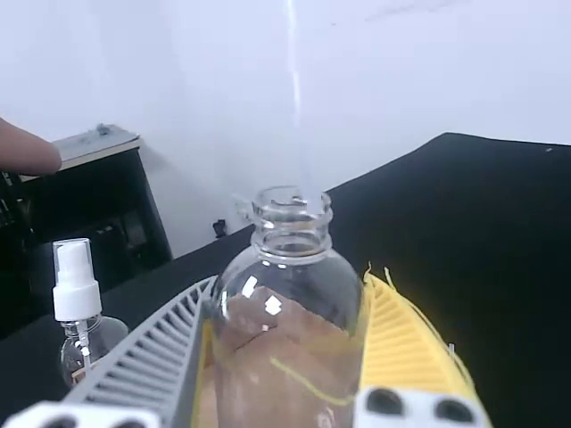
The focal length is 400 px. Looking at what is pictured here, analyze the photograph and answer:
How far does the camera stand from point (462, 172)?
0.59 m

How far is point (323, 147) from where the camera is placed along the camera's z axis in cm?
106.9

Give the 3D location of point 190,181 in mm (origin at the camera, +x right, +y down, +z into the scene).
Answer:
(-356, -116, 1704)

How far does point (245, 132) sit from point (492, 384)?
3.804 feet

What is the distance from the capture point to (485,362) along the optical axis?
0.948ft

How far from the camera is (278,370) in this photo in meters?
0.10

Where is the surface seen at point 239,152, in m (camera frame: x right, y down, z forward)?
(-0.125, -0.200, 1.419)

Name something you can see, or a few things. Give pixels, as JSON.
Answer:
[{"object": "uncapped clear bottle", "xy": [285, 331]}]

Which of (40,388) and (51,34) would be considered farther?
(51,34)

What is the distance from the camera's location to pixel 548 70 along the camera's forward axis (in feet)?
2.04

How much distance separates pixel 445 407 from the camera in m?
0.07

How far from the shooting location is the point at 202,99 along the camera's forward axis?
1491 millimetres

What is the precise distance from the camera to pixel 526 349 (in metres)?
0.29

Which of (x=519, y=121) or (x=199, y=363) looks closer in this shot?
(x=199, y=363)

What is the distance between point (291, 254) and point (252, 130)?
1237 mm

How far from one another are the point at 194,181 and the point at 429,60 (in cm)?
114.5

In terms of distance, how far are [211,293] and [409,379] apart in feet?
0.19

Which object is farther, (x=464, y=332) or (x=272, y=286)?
(x=464, y=332)
